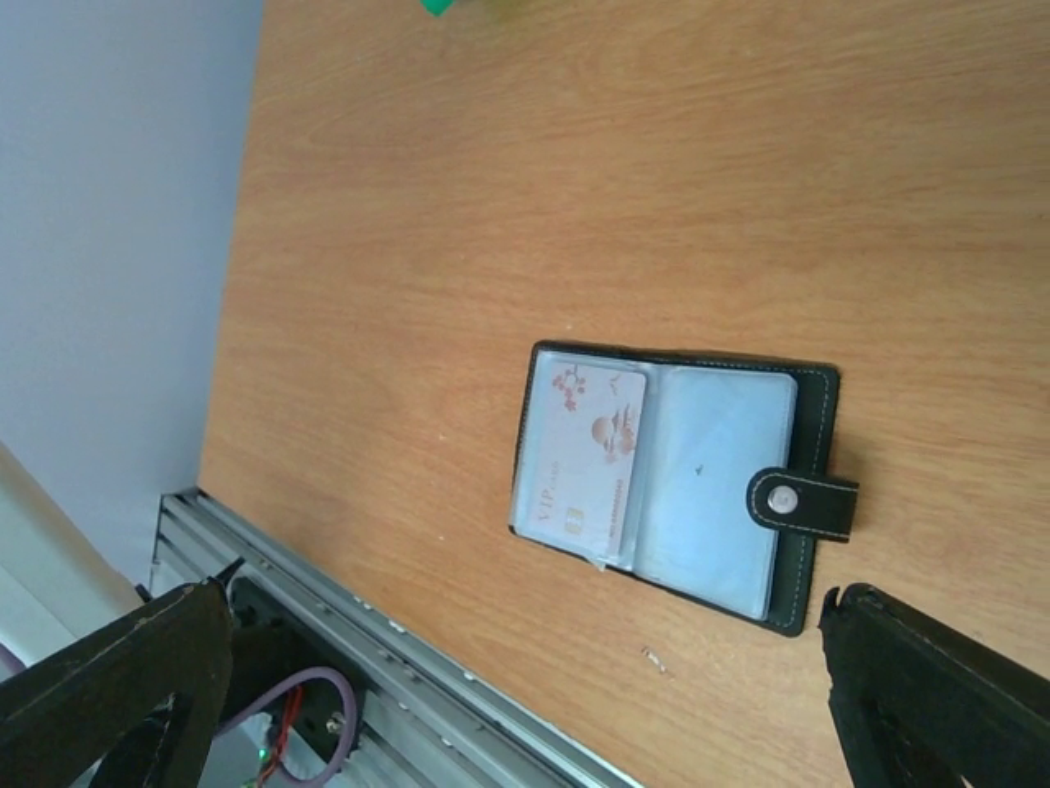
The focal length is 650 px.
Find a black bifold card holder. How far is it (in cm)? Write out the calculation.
Position in the image: (668, 467)
Edge pixels: (670, 592), (702, 353)
Size in the image = √((702 − 670)² + (592 − 353)²) = 241 px
Physical size ≈ 10.3 cm
Distance = focal length × physical size ÷ size in the image = 650 × 10.3 ÷ 241 = 27.8 cm
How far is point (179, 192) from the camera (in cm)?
66.4
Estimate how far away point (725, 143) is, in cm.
28.2
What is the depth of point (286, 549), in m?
0.542
